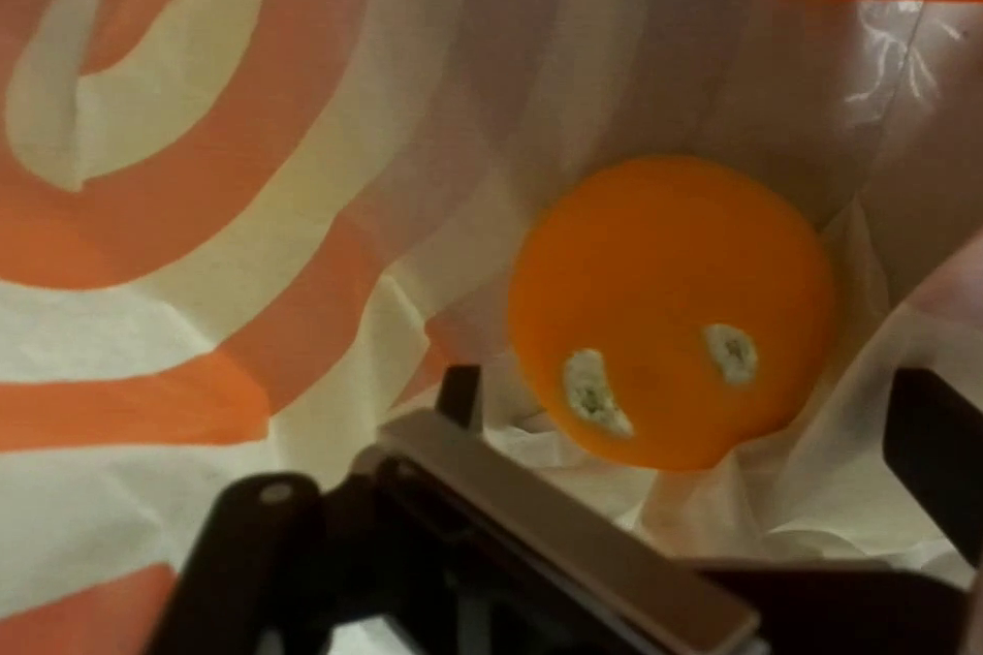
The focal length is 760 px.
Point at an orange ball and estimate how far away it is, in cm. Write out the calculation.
Location: (671, 286)
Endpoints: (597, 173), (742, 440)
Size in pixels = sqrt((742 - 597)^2 + (440 - 173)^2) = 304 px
Real size: about 7.0 cm
Distance = focal length * real size / size in pixels = 760 * 7.0 / 304 = 17.5 cm
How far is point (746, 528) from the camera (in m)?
0.170
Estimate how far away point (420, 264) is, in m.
0.221
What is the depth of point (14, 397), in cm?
23.6
